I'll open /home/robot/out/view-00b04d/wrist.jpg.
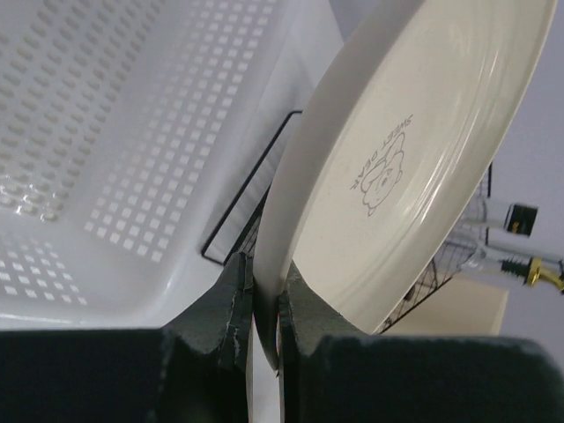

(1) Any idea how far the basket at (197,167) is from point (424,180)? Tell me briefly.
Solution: Straight-line distance, the basket at (197,167) to point (424,180): 24.6 cm.
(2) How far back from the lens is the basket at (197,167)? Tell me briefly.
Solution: The scene depth at the basket at (197,167) is 39.5 cm.
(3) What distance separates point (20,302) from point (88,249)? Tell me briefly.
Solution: The distance from point (20,302) to point (88,249) is 6.2 cm.
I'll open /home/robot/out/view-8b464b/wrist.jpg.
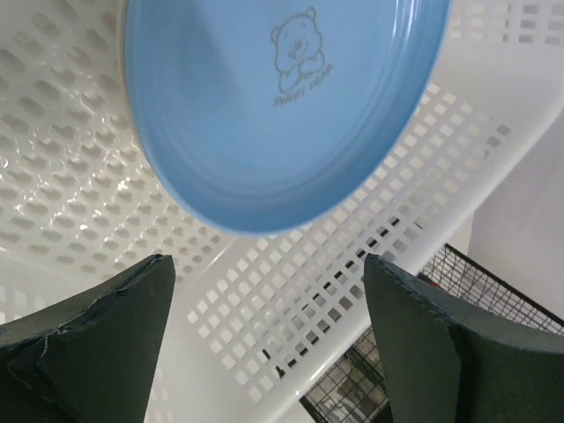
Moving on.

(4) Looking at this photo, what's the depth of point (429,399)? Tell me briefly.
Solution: The camera is separated from point (429,399) by 8.7 cm.
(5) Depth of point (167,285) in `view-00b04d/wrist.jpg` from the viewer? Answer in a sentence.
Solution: Seen from the camera, point (167,285) in `view-00b04d/wrist.jpg` lies at a depth of 39.5 cm.
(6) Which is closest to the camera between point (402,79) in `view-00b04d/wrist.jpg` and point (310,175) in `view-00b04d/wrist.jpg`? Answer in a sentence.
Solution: Looking at point (402,79) in `view-00b04d/wrist.jpg` and point (310,175) in `view-00b04d/wrist.jpg`, the camera sits closer to point (310,175) in `view-00b04d/wrist.jpg`.
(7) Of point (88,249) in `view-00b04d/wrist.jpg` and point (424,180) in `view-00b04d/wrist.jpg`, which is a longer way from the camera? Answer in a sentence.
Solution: Checking point (88,249) in `view-00b04d/wrist.jpg` against point (424,180) in `view-00b04d/wrist.jpg`, the farther from the camera turns out to be point (88,249) in `view-00b04d/wrist.jpg`.
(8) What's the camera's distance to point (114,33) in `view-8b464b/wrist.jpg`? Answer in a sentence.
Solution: From where the picture was taken, point (114,33) in `view-8b464b/wrist.jpg` is about 16.4 cm away.
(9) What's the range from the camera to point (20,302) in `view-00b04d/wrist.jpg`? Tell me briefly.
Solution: From the lens, point (20,302) in `view-00b04d/wrist.jpg` is about 27.9 cm away.
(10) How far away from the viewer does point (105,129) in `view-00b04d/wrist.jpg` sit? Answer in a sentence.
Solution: From where the picture was taken, point (105,129) in `view-00b04d/wrist.jpg` is about 30.5 cm away.
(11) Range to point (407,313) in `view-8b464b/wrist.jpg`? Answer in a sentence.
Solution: Point (407,313) in `view-8b464b/wrist.jpg` has a depth from the camera of 10.1 cm.
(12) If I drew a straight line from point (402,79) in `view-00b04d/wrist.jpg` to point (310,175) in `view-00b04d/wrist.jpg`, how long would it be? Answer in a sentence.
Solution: A string stretched from point (402,79) in `view-00b04d/wrist.jpg` to point (310,175) in `view-00b04d/wrist.jpg` would measure 7.7 cm.
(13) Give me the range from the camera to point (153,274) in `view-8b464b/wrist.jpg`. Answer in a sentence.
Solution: The range from the camera to point (153,274) in `view-8b464b/wrist.jpg` is 12.1 cm.
